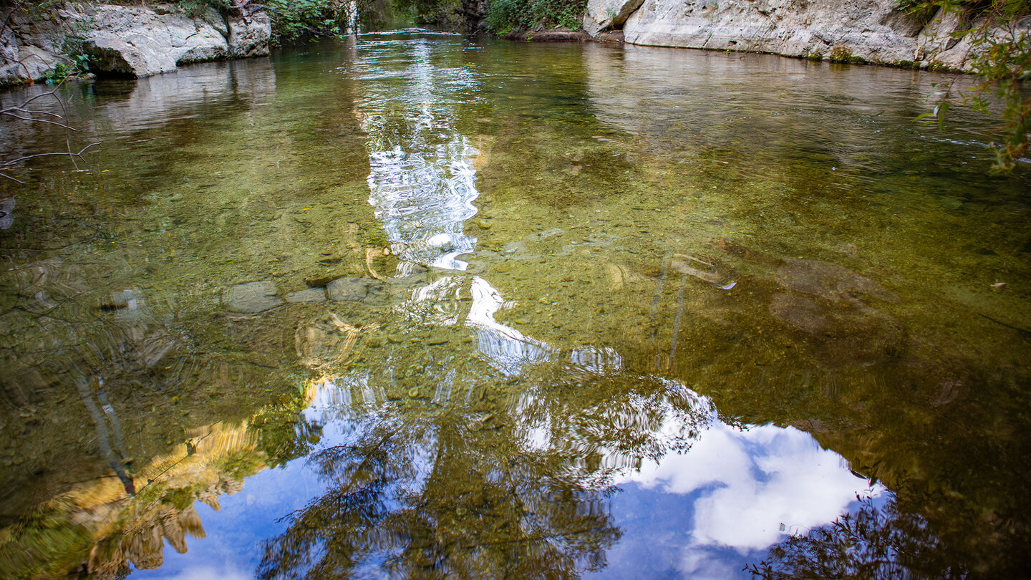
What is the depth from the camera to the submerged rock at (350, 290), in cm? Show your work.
Edges: (327, 284), (378, 283)
Physical span parallel to the image plane ≈ 20.2 cm
Span in pixels = √((378 − 327)² + (284 − 283)²) = 51 px
Focal length ≈ 520 px
Distance = focal length × physical span ÷ span in pixels = 520 × 20.2 ÷ 51 = 206.0 cm
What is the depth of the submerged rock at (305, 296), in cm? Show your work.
Edges: (284, 297), (325, 294)
Physical span parallel to the image plane ≈ 15.8 cm
Span in pixels = √((325 − 284)² + (297 − 294)²) = 41 px
Distance = focal length × physical span ÷ span in pixels = 520 × 15.8 ÷ 41 = 200.4 cm
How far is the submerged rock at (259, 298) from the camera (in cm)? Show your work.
Edges: (228, 301), (277, 291)
Physical span parallel to the image plane ≈ 18.9 cm
Span in pixels = √((277 − 228)² + (301 − 291)²) = 50 px
Distance = focal length × physical span ÷ span in pixels = 520 × 18.9 ÷ 50 = 196.6 cm
